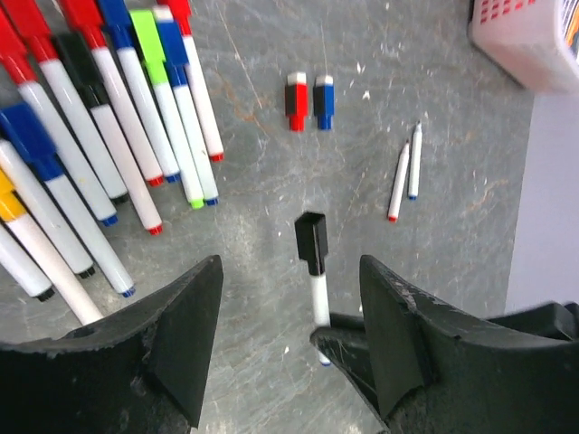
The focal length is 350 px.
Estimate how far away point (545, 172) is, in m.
0.664
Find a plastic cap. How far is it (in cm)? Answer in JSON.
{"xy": [111, 221], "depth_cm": 18.1}
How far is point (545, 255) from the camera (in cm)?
65.9
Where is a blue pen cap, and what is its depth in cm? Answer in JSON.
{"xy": [24, 130], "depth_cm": 15.0}
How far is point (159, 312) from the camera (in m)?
0.087
